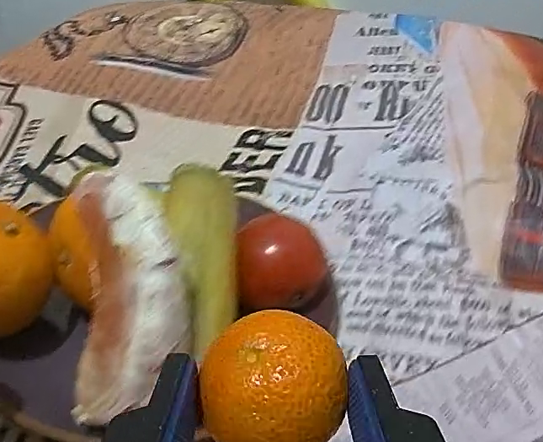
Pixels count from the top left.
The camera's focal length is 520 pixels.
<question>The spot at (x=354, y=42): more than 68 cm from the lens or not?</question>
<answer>No.</answer>
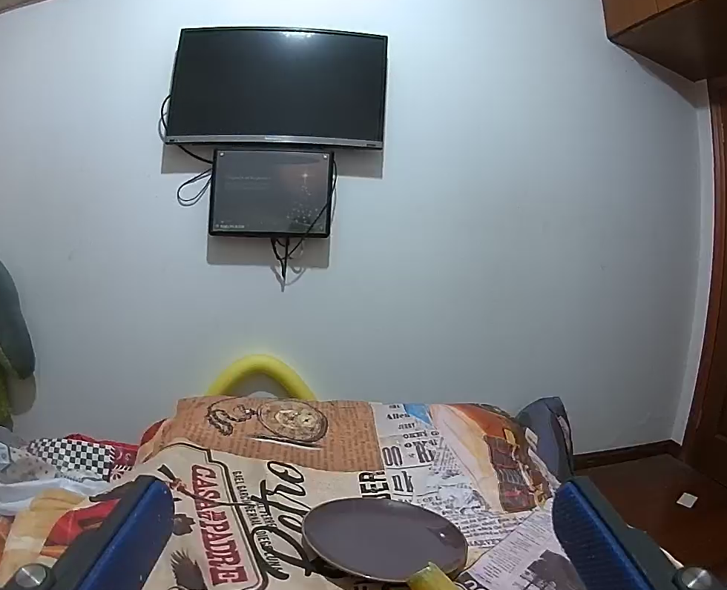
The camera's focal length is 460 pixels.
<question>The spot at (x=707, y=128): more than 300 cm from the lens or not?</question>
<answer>No.</answer>
